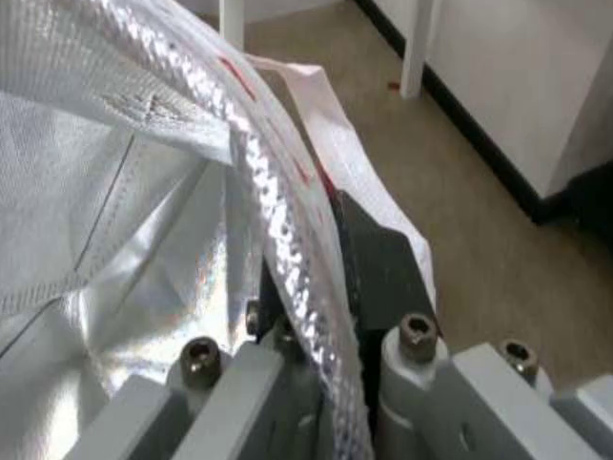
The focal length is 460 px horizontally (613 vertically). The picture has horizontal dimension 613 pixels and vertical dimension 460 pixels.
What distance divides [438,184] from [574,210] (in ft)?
1.04

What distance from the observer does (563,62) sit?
932 millimetres

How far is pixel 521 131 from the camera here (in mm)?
1068

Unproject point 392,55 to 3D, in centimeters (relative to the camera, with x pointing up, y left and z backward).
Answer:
(40.8, -26.6, -142.8)

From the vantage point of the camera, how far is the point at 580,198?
40.91 inches

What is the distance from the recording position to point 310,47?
143.3 cm

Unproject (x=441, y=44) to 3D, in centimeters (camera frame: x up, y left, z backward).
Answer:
(37.8, -36.5, -124.3)

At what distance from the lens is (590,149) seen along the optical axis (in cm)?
102.6

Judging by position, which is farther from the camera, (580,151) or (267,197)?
(580,151)

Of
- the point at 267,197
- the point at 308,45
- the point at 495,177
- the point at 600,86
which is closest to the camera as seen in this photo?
the point at 267,197

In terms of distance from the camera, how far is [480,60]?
113.5cm

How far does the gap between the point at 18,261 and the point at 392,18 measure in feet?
4.57

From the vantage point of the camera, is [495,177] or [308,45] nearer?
[495,177]

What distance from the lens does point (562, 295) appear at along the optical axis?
0.99 metres

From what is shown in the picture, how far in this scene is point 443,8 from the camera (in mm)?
1204

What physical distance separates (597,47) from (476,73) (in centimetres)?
31.8

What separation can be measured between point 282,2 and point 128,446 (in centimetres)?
154.4

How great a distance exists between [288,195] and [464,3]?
3.913 feet

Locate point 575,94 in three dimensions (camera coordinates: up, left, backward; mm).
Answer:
(203, -537, -927)

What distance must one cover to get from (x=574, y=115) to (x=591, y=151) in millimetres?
131

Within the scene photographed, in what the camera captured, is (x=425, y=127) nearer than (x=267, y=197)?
No

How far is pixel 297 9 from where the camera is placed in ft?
5.03

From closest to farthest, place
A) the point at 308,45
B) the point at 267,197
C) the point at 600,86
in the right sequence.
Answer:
the point at 267,197
the point at 600,86
the point at 308,45
